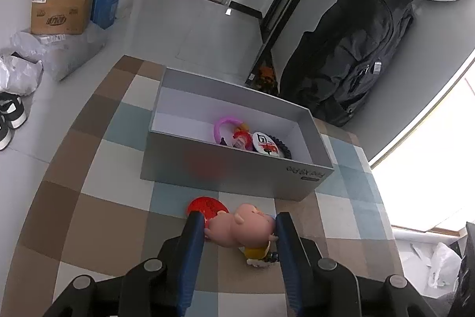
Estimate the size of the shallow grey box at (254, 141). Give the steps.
Actual size ~ 19.6 cm
Endpoints: (150, 122), (328, 155)
Apparent size = sqrt((328 - 150)**2 + (155 - 122)**2) = 181 px
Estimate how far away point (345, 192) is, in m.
0.315
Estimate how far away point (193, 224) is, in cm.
10.4
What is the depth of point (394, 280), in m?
0.063
